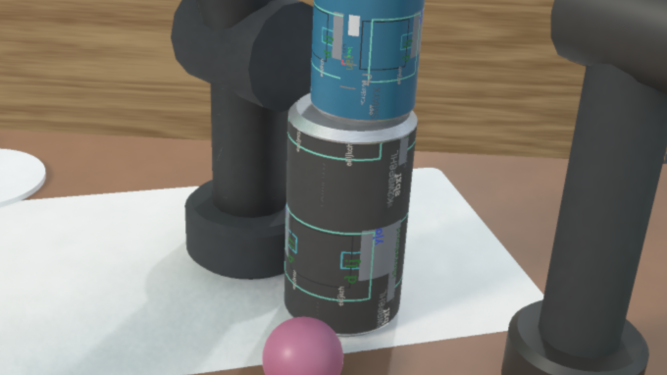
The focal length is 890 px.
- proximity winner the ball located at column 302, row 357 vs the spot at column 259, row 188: The ball located at column 302, row 357
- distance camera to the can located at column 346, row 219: 18 inches
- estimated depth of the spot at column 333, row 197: 17 inches
